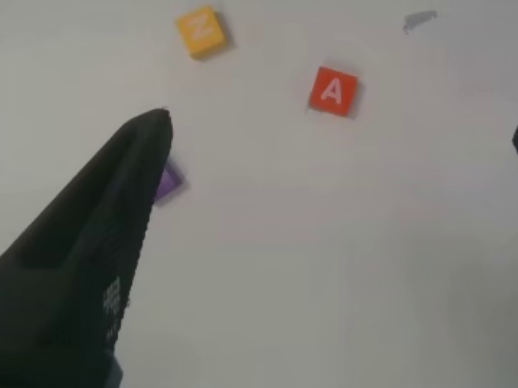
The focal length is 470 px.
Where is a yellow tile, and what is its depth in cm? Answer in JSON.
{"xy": [199, 26], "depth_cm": 34.5}
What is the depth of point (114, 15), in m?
0.362
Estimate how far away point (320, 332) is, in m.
0.347
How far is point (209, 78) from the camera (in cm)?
35.9
